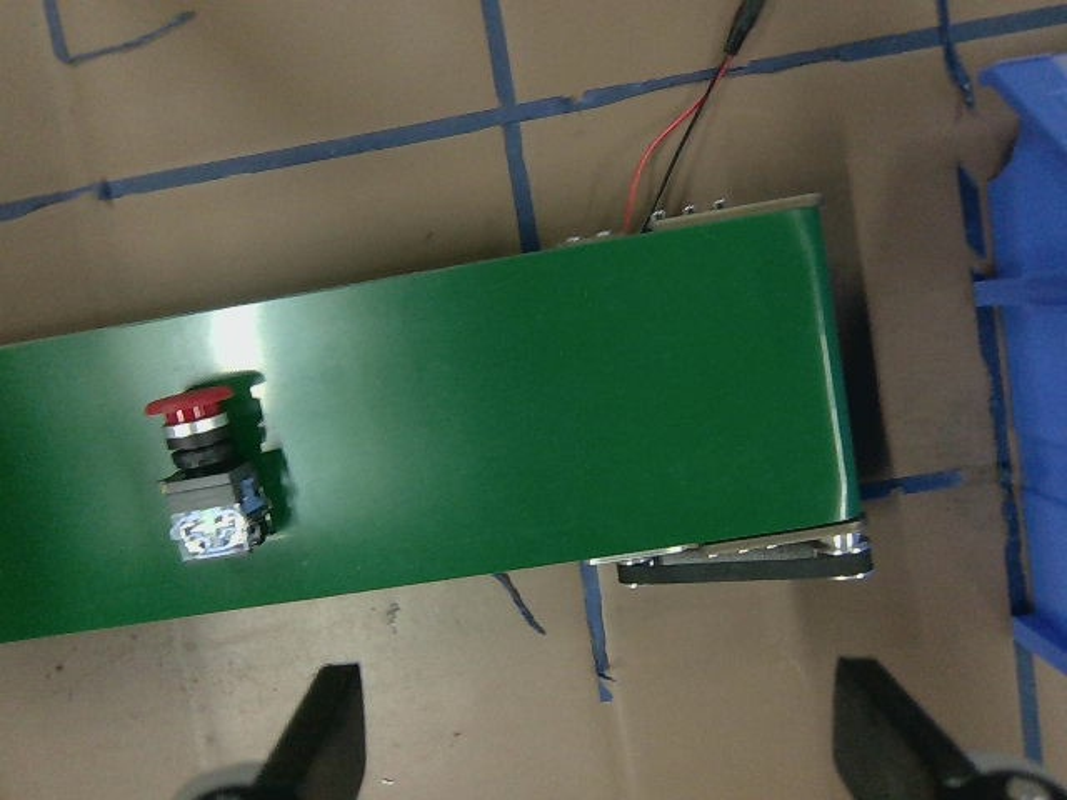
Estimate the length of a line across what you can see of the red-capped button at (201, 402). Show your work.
Actual size ≈ 3.9 cm
Edge pixels: (150, 416), (232, 395)
Size in pixels = √((232 − 150)² + (416 − 395)²) = 85 px
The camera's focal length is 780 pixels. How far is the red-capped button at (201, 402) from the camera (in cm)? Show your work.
Distance = focal length × actual size ÷ size in pixels = 780 × 3.9 ÷ 85 = 35.8 cm
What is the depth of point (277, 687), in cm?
46.8
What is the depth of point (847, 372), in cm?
43.0
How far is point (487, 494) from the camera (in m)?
0.38
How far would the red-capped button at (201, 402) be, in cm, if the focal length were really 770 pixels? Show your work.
Distance = focal length × actual size ÷ size in pixels = 770 × 3.9 ÷ 85 = 35.3 cm
